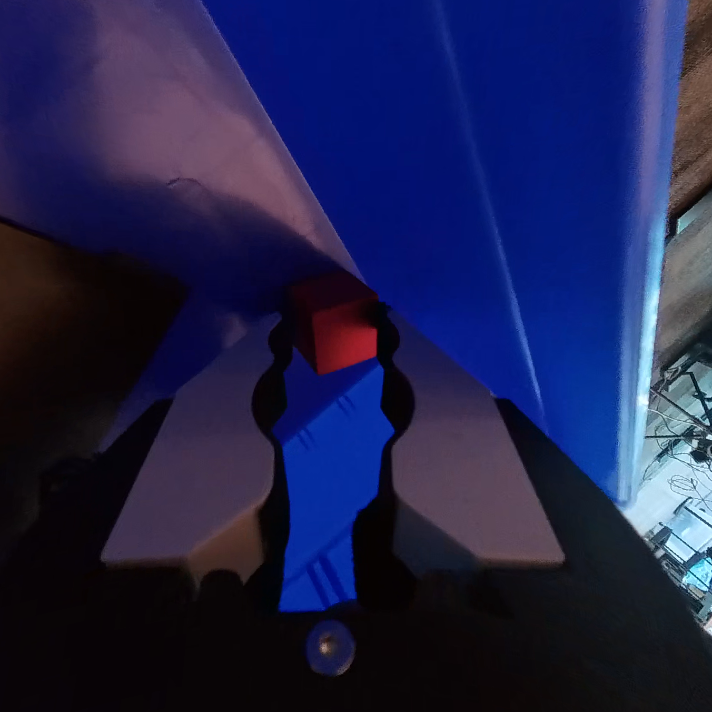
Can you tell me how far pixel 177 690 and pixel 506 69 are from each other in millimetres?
82

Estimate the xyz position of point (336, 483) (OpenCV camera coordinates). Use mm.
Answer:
(-9, 52, 172)

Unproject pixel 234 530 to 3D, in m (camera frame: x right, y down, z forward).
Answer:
(-0.019, 0.027, 0.066)

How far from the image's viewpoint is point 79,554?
61mm

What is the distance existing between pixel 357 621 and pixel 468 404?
2.07 inches

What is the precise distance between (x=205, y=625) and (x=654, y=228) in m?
0.08

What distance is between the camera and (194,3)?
9.8cm

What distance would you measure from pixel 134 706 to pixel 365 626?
2.6cm

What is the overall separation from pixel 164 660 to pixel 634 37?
8.2 cm

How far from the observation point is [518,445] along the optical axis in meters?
0.08

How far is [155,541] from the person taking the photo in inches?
2.49

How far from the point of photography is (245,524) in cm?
6.7

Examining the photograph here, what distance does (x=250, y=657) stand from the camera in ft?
0.16

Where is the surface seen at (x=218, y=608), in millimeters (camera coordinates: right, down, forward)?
(-18, 33, 55)

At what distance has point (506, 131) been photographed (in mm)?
62

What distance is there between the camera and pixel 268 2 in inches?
3.13

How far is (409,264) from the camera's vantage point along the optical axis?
12.1cm
